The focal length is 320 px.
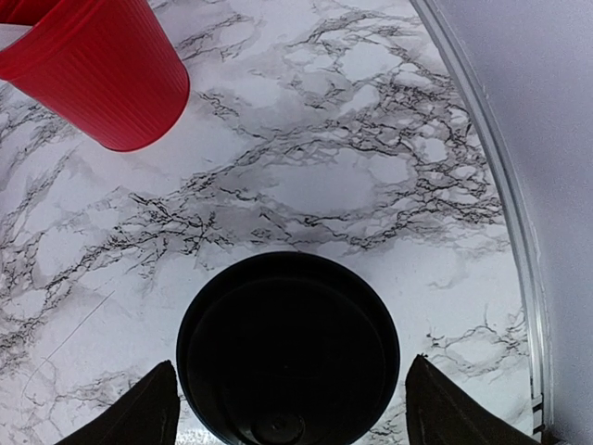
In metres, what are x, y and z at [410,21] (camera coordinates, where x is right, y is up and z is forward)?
(0.122, 0.198, 0.261)

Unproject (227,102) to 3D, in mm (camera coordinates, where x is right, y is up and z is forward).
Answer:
(-51, 98, 252)

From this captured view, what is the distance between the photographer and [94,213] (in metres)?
0.241

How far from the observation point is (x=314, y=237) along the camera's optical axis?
0.758 ft

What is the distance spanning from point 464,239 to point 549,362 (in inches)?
6.08

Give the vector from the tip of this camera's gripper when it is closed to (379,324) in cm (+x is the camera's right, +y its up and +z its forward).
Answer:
(3.0, 1.6, 1.0)

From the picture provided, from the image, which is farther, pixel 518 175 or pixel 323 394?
pixel 518 175

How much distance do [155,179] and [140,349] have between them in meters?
0.138

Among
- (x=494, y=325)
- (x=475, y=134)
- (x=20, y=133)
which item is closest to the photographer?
(x=494, y=325)

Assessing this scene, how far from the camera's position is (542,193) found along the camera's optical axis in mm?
228

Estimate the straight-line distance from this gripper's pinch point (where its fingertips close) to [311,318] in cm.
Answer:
2.2

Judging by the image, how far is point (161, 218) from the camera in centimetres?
23.8

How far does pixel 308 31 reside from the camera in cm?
26.1

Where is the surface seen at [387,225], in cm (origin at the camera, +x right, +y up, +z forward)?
(7.3, -0.4, 23.0)

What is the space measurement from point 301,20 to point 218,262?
232 mm

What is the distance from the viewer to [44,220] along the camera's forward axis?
24.3 centimetres

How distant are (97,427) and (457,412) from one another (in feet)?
0.280

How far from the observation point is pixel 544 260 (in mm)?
220

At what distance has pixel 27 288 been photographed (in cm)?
23.3

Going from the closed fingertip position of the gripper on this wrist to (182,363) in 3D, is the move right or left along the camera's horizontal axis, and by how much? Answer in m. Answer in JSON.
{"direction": "left", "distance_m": 0.041}

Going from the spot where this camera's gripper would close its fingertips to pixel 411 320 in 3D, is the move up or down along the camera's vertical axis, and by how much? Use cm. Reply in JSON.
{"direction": "down", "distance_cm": 2.3}

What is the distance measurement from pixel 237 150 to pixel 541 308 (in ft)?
0.982

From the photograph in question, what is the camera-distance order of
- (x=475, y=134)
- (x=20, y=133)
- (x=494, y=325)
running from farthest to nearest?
(x=20, y=133) > (x=475, y=134) > (x=494, y=325)

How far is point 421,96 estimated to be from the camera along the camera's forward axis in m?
0.247

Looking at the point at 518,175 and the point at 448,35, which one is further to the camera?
the point at 448,35

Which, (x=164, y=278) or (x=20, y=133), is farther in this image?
(x=20, y=133)

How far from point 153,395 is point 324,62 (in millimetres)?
268
